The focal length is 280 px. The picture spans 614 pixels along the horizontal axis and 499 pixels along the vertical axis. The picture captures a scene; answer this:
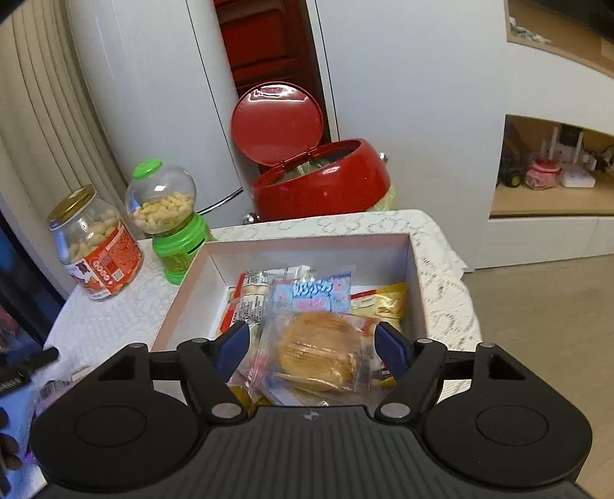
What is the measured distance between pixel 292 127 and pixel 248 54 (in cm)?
45.1

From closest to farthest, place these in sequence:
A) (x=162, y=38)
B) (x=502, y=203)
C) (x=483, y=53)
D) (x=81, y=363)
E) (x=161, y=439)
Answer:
(x=161, y=439) → (x=81, y=363) → (x=162, y=38) → (x=483, y=53) → (x=502, y=203)

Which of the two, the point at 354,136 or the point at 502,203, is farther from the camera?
the point at 502,203

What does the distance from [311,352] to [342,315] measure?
0.036 metres

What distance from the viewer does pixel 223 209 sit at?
0.623 meters

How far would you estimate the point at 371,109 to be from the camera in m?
0.579

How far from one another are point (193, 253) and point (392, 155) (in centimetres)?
53.6

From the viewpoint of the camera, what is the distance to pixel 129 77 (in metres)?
0.392

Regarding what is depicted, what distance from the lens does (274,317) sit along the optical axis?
0.217 metres

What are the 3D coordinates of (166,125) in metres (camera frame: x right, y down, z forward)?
(-0.287, -0.266, 0.482)

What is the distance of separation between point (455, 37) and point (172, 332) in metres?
0.719

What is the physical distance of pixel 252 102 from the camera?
0.546 m

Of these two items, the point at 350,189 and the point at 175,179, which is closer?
the point at 175,179

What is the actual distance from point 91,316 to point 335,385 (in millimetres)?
360

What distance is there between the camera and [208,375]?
0.069m

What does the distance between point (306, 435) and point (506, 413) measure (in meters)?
0.045

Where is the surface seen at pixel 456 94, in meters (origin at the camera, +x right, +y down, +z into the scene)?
(0.339, -0.375, 0.515)

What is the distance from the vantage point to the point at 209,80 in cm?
47.3

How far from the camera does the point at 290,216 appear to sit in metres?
0.452

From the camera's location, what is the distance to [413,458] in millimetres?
41

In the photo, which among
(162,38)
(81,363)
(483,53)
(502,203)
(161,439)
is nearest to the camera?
(161,439)

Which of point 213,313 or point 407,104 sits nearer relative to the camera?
point 213,313

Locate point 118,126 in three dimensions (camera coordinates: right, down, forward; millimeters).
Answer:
(-413, -285, 471)
